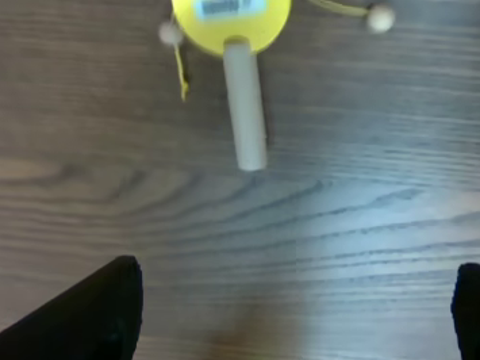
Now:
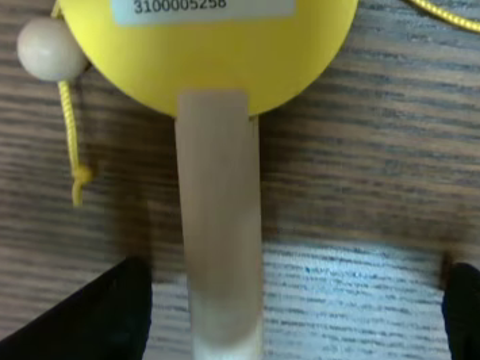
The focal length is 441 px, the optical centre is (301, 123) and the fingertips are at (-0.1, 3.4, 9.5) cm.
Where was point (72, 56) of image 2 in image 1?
[179, 34]
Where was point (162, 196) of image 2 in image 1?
[219, 95]
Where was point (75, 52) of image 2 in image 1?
[180, 33]
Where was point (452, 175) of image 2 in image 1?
[345, 77]
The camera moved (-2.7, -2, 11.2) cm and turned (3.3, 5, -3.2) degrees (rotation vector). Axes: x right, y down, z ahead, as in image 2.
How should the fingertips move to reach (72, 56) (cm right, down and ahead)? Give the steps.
Match in image 1: (179, 34)
Lens distortion: small
With the camera's turn undone = (179, 34) rotated by (-3.3, -5, 3.2) degrees = (143, 50)
Shift in x = 143 - 72 = 71 px
Pixels from centre = 143 - 301 = -158 px
Depth = (focal length * move right - pixels from centre * move ahead) / shift = (441 * (-2.7) - (-158) * 11.2) / 71 = (-1190.7 - (-1769.6)) / 71 = 578.9 / 71 = 8.2 cm
Right of the camera = (x - centre x) * depth / focal length = (72 - 301) * 8.2 / 441 = -4.3 cm
Down from the camera = (y - centre y) * depth / focal length = (56 - 123) * 8.2 / 441 = -1.2 cm
From the fingertips = (right, down, depth) - fingertips = (-4.3, -1.2, 8.2) - (-0.1, 3.4, 9.5) = (-4.2, -4.6, -1.3) cm
Between the fingers? no
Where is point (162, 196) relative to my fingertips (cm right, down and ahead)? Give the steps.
Match in image 1: (219, 95)
Lens distortion: small
With the camera's turn undone = (219, 95) rotated by (-3.3, -5, 3.2) degrees = (180, 114)
Shift in y = 114 - 196 = -82 px
Pixels from centre = 114 - 123 = -9 px
Depth = (focal length * move down - pixels from centre * move ahead) / shift = (441 * (-2) - (-9) * 11.2) / (-82) = (-882 - (-100.8)) / (-82) = -781.2 / (-82) = 9.5 cm
Right of the camera = (x - centre x) * depth / focal length = (162 - 301) * 9.5 / 441 = -3.0 cm
Down from the camera = (y - centre y) * depth / focal length = (196 - 123) * 9.5 / 441 = 1.6 cm
From the fingertips = (right, down, depth) - fingertips = (-3.0, 1.6, 9.5) - (-0.1, 3.4, 9.5) = (-2.9, -1.8, 0.0) cm
Between the fingers? maybe
